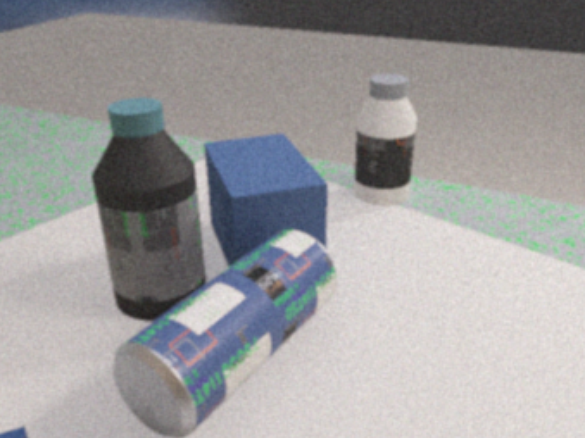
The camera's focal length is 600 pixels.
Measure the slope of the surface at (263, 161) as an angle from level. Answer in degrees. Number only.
0
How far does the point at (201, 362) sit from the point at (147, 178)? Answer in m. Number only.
0.11
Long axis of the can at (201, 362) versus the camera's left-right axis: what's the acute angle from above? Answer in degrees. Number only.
56
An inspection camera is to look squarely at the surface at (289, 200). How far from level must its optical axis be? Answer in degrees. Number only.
0
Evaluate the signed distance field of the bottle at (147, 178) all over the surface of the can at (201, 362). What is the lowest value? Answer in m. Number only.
0.03
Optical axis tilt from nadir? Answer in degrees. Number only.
62
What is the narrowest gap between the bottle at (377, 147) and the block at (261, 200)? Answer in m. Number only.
0.07
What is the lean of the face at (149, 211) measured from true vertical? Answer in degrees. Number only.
1
